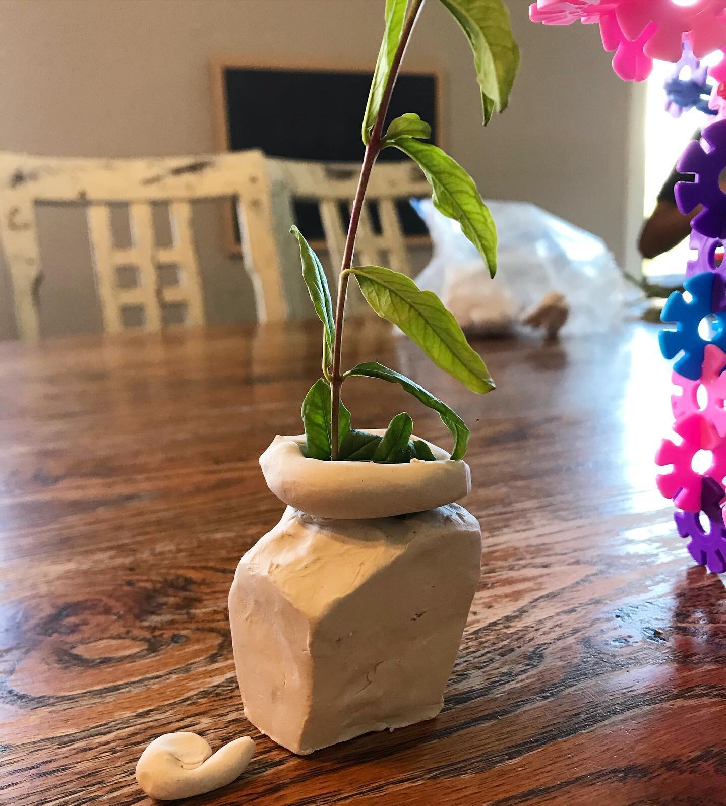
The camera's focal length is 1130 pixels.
Operator: Let me know the depth of the vase rim seen at <361, 482>.
a: 13.7 in
b: 56.6 in
c: 6.7 in
d: 27.8 in
Robot: a
Operator: Looking at this photo, what's the depth of the clay snail figure seen at <189, 765>?
a: 13.5 in
b: 49.0 in
c: 31.9 in
d: 20.8 in
Robot: a
Operator: What is the depth value of the clay vase seen at <353, 597>?
a: 7.6 in
b: 24.8 in
c: 44.9 in
d: 13.7 in
Robot: d
Operator: In this picture, how far from the camera is point <211, 61>?
a: 135.3 in
b: 233.2 in
c: 45.5 in
d: 78.5 in
Robot: d
Operator: Relative to the camera, is the plastic bag seen at <525, 273> nearer than the purple snowflake toy seen at <688, 85>?
a: No
b: Yes
Robot: a
